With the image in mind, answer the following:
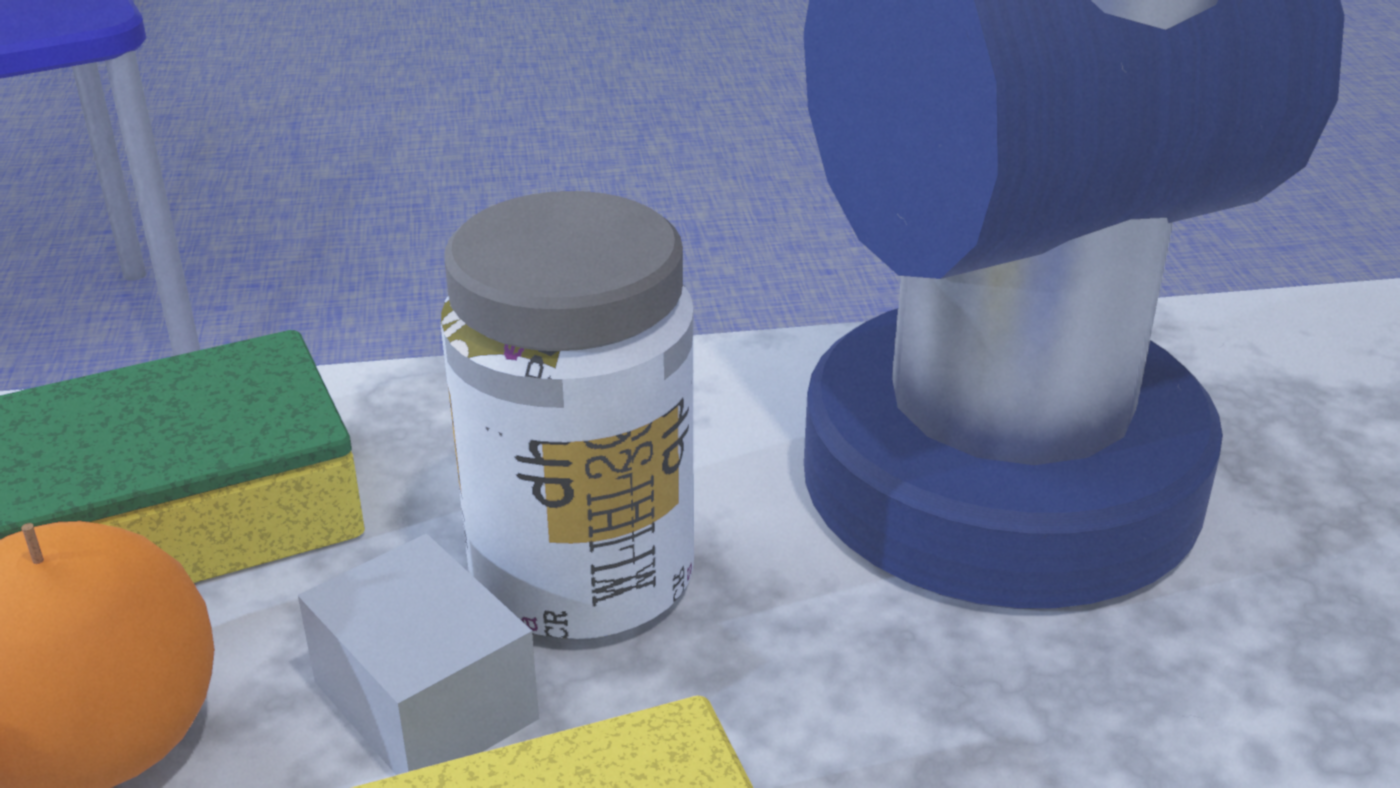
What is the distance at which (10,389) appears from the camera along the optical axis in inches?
67.48

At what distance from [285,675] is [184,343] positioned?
1.251 metres

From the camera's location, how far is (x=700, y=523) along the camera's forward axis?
461 millimetres

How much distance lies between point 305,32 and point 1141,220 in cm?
245.5

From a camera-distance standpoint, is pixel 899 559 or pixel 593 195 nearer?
pixel 593 195

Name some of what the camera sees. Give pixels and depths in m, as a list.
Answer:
- jar [573,408]: 0.368 m

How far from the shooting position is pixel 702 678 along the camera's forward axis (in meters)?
0.406

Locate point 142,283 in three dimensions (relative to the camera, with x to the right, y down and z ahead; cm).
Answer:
(-70.7, -14.0, 191.3)

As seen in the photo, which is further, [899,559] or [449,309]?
[899,559]

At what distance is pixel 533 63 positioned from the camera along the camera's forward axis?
2518mm

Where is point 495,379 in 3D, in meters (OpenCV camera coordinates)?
(-0.050, -0.004, 0.368)

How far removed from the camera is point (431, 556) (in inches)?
15.75

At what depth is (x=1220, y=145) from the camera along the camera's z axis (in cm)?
37.4

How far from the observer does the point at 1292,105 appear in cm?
37.5

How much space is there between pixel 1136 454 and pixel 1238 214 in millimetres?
1769

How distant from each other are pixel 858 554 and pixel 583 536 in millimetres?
97

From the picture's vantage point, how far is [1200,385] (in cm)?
46.2

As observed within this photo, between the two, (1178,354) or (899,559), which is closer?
(899,559)
